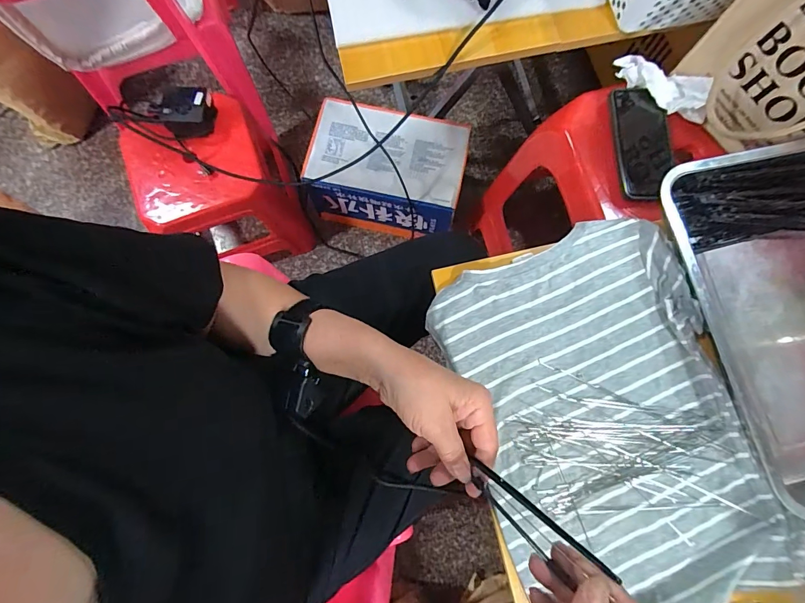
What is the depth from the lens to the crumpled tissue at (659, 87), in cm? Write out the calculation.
Edges: (613, 65), (709, 94)
True size across the view ~ 13.7 cm
Size in pixels = sqrt((709 - 613)**2 + (94 - 65)**2) = 100 px
Focal length ~ 390 px
Depth = focal length * true size / size in pixels = 390 * 13.7 / 100 = 53.4 cm
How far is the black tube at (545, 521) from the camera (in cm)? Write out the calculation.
Edges: (472, 459), (621, 585)
True size across the view ~ 13.9 cm
Size in pixels = sqrt((621 - 472)**2 + (585 - 459)**2) = 195 px
Depth = focal length * true size / size in pixels = 390 * 13.9 / 195 = 27.8 cm
